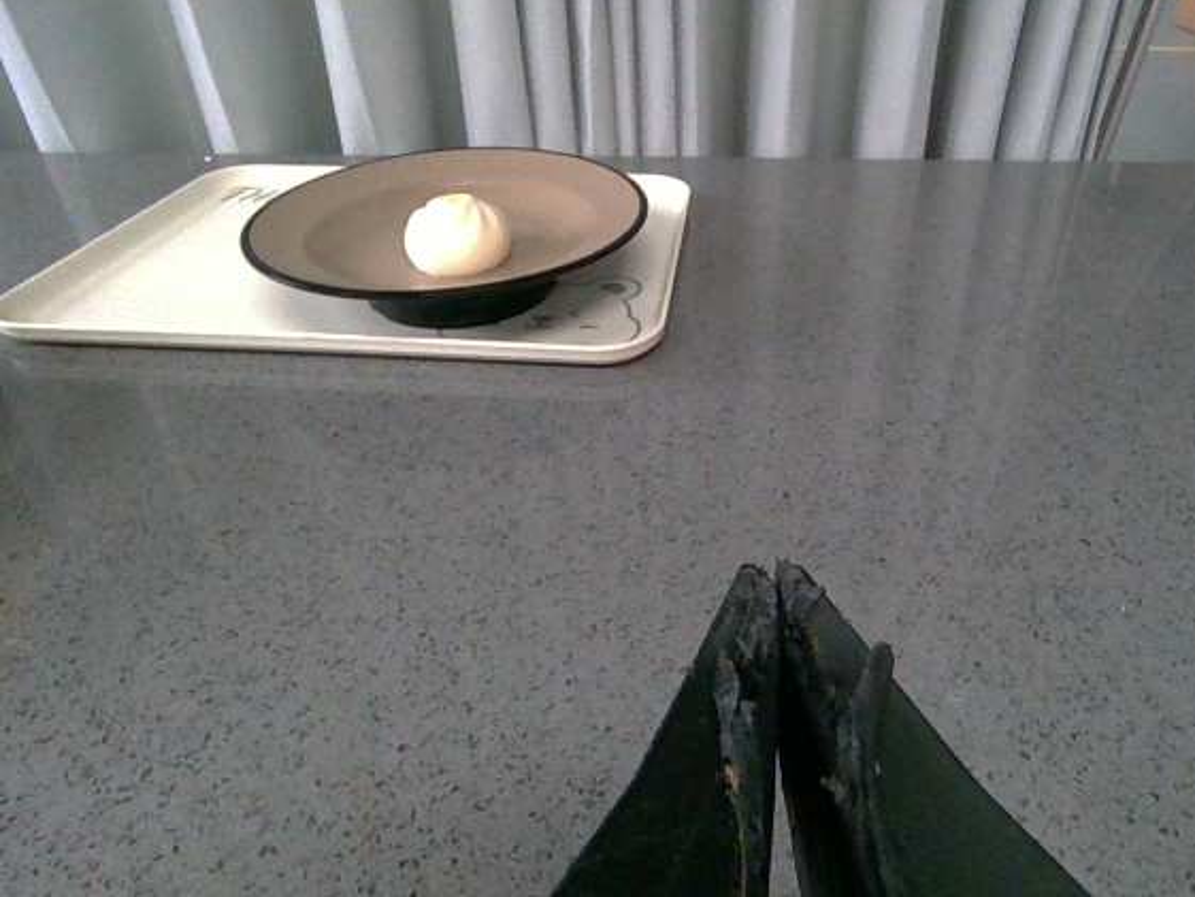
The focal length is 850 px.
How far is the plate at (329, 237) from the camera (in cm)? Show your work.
True size ≈ 20.7 cm
Edges: (244, 250), (637, 228)
Size in pixels = √((637 - 244)² + (250 - 228)²) = 394 px
Distance from the camera = focal length · true size / size in pixels = 850 · 20.7 / 394 = 44.7 cm
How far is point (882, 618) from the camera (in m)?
0.291
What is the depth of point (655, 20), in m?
0.664
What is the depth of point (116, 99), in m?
0.739
